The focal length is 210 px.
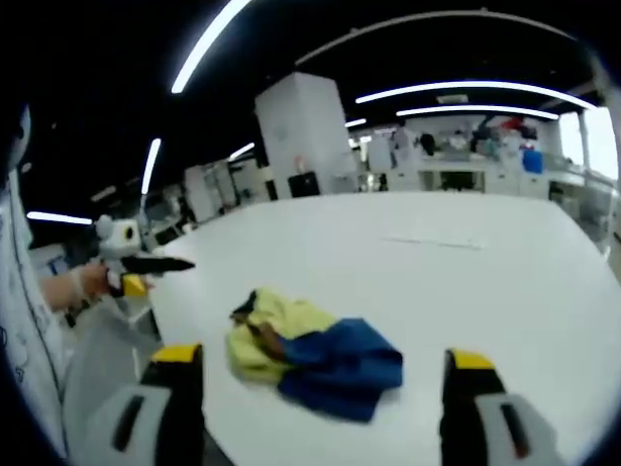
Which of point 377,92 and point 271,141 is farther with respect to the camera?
point 377,92

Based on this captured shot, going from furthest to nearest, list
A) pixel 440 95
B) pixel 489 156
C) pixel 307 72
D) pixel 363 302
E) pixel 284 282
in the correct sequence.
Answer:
1. pixel 440 95
2. pixel 489 156
3. pixel 307 72
4. pixel 284 282
5. pixel 363 302

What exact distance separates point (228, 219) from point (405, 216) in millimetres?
1336

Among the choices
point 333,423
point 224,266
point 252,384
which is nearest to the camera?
point 333,423

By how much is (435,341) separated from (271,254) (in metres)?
0.54

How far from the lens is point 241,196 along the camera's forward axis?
5980 millimetres

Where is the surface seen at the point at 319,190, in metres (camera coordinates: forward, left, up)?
(2.957, -0.126, 0.601)

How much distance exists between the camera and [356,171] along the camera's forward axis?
2.74 meters

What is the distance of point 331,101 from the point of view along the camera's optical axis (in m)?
3.00

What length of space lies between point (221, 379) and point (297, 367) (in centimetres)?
13.4

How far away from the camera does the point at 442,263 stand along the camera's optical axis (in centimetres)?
38.2

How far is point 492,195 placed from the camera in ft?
2.38

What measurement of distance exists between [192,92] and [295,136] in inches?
78.23

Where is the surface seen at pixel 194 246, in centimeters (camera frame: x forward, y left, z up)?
(105.9, 65.1, -6.3)

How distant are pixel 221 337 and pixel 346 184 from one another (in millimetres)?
2978

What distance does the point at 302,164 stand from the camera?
9.636 feet

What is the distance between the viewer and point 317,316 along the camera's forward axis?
10.91 inches

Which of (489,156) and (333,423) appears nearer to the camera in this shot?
(333,423)

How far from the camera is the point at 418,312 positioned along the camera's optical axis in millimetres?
279

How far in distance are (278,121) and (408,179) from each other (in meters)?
2.12

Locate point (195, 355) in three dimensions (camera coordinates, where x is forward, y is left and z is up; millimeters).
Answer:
(77, 56, -57)

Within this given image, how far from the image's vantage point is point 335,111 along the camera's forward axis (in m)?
3.08

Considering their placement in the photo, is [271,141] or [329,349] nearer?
[329,349]
